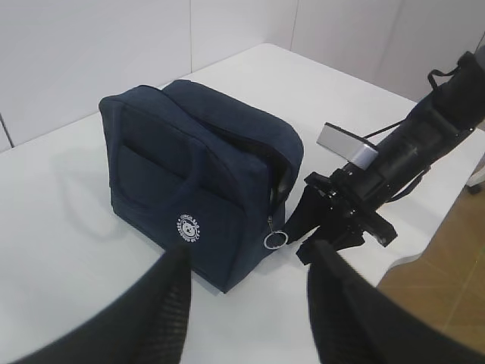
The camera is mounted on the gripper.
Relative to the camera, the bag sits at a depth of 0.387 metres.
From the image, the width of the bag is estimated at 0.235 metres.
